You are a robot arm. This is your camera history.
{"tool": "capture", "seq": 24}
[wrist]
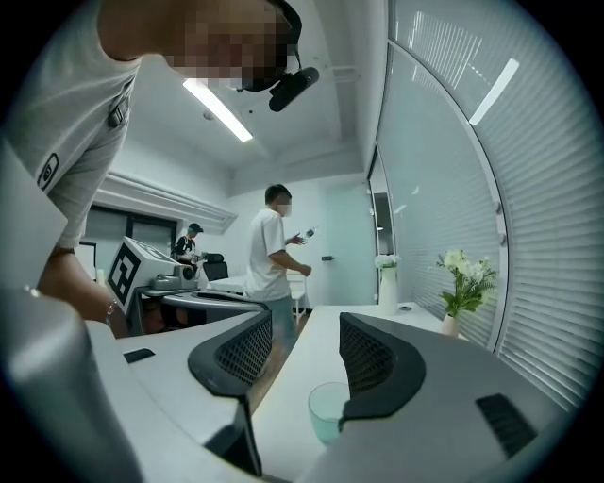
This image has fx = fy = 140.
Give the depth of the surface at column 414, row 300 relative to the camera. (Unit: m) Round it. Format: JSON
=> {"value_m": 0.8}
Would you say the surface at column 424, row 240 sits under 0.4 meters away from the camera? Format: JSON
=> {"value": false}
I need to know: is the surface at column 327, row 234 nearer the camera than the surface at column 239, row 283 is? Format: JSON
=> {"value": false}
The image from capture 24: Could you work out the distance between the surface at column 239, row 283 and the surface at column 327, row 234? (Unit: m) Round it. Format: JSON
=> {"value_m": 1.5}
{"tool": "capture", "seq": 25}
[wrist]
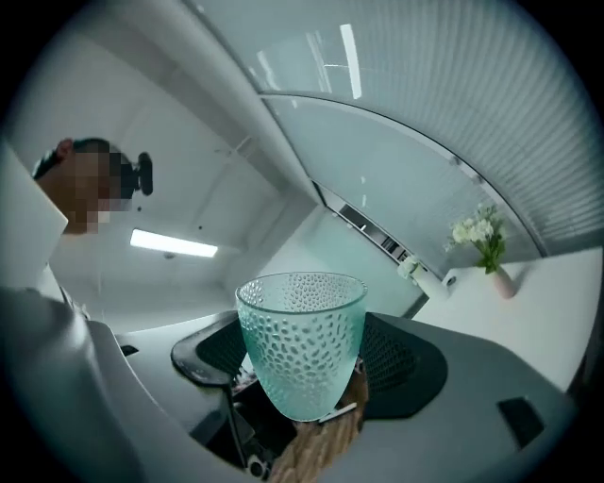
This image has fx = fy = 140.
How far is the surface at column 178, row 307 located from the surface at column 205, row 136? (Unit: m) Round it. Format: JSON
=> {"value_m": 2.8}
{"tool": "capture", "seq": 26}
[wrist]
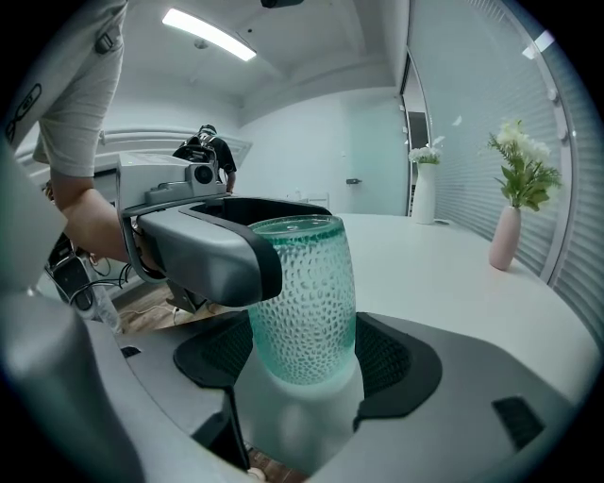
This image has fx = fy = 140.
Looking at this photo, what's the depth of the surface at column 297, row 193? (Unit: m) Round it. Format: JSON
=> {"value_m": 2.4}
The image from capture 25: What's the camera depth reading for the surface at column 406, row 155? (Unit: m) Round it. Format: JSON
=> {"value_m": 0.4}
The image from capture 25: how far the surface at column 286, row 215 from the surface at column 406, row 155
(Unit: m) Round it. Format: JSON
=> {"value_m": 2.5}
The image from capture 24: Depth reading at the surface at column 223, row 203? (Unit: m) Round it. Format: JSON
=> {"value_m": 2.9}
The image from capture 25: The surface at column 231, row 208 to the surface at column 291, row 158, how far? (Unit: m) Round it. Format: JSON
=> {"value_m": 1.5}
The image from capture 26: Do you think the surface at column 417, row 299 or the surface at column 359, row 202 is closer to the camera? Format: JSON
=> {"value": "surface at column 417, row 299"}
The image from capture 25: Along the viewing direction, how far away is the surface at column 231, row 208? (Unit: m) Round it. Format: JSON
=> {"value_m": 2.4}
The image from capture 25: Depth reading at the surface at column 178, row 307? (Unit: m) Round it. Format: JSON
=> {"value_m": 2.0}
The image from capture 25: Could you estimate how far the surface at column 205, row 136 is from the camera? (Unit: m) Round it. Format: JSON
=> {"value_m": 1.4}
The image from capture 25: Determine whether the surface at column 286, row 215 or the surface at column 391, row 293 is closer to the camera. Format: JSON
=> {"value": "surface at column 391, row 293"}
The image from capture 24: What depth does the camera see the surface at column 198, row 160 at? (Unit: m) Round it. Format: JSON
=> {"value_m": 2.2}
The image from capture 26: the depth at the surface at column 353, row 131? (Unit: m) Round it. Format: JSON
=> {"value_m": 1.7}
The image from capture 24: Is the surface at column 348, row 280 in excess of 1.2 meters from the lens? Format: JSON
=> {"value": true}
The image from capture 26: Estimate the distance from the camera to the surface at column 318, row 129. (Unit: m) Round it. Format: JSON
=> {"value_m": 1.9}
